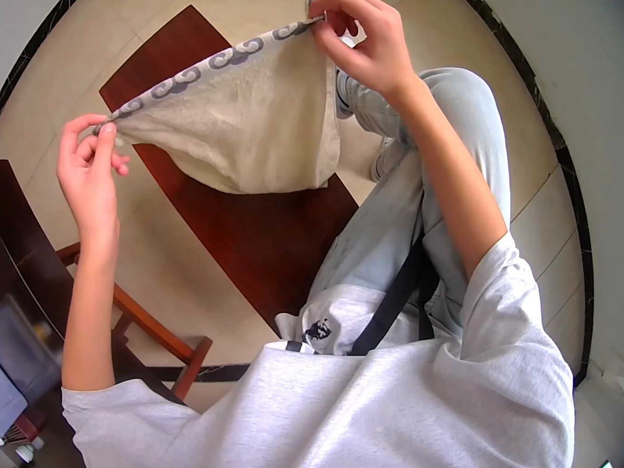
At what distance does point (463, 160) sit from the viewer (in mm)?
271

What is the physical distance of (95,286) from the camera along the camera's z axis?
0.726ft

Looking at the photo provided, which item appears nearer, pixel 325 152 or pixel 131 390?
pixel 131 390

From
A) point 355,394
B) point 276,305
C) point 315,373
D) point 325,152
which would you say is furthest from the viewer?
point 276,305

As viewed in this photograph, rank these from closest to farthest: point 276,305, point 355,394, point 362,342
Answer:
point 355,394
point 362,342
point 276,305

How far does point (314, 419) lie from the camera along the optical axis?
0.258 m

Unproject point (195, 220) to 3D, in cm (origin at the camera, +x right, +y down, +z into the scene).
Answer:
(-22.7, -2.5, 52.0)

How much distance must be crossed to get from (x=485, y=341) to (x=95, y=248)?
405mm

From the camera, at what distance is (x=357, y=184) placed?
0.979m

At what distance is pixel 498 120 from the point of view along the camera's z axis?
0.968 feet

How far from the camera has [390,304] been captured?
36.5 centimetres

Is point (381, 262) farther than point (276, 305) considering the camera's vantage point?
No

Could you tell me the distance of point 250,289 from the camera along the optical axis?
0.555 metres

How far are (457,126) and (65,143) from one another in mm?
440

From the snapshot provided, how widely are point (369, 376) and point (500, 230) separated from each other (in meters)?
0.220

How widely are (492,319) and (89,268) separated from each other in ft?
1.358

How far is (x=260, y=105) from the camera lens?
0.309 meters

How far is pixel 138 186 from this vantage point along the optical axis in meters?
0.963

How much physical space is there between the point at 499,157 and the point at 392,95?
0.177m

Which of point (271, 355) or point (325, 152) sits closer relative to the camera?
point (271, 355)

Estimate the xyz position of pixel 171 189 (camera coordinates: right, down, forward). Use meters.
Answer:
(-0.275, -0.087, 0.504)

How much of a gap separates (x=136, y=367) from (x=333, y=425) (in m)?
0.334

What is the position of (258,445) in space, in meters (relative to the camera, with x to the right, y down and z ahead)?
(-0.040, 0.203, 0.211)
